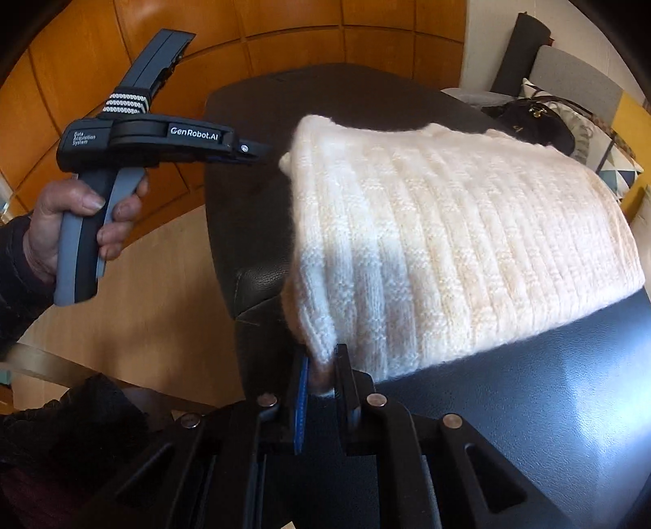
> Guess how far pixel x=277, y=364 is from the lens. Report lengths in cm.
13.8
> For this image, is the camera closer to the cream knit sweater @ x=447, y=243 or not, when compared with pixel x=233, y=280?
yes
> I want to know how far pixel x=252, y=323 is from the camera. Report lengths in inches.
6.1
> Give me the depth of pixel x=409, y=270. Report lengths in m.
0.110
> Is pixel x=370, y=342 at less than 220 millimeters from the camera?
yes
